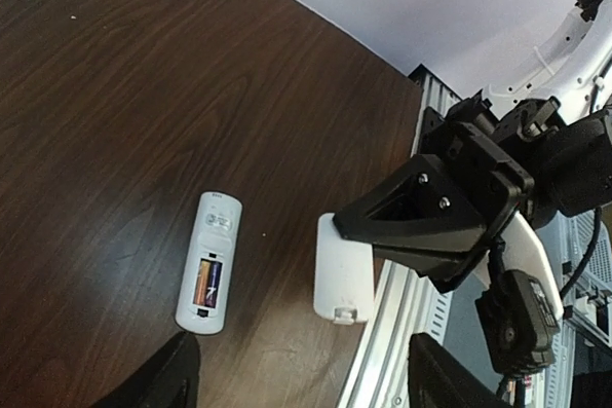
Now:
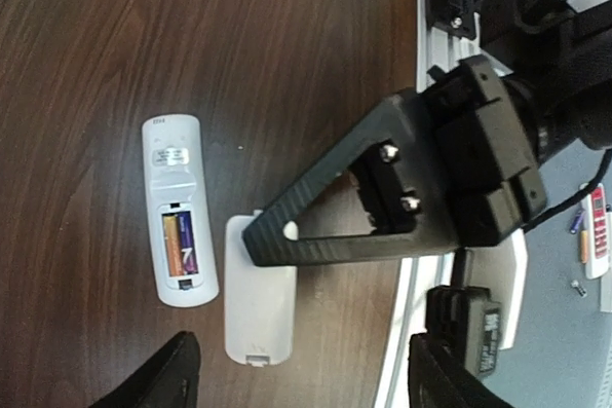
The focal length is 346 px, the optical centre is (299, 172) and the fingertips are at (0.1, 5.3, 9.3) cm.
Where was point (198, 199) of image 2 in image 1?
[229, 257]
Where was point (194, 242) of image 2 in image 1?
[219, 284]
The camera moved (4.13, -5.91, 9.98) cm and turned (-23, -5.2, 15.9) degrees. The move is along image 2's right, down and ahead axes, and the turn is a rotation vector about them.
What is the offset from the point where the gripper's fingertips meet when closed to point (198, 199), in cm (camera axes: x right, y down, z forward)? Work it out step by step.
In image 1: (229, 257)
Lens distortion: small
Corrected for the turn = (229, 257) rotated by (23, 5.2, -15.9) degrees = (268, 129)
Shift in x = 268 - 198 = 70 px
Pixels from centre = 268 - 299 = -31 px
Depth = (focal length × move right - pixels from centre × move ahead) / shift = (346 × 4.13 - (-31) × 9.98) / 70 = (1428.98 - (-309.38)) / 70 = 1738.36 / 70 = 24.8 cm
Right of the camera ≈ -7.5 cm
Down from the camera ≈ 2.0 cm
Offset = (right, down, depth) - fingertips = (-7.5, 2.0, 24.8) - (0.1, 5.3, 9.3) = (-7.6, -3.3, 15.5) cm
Would the fingertips close on that exact spot? no
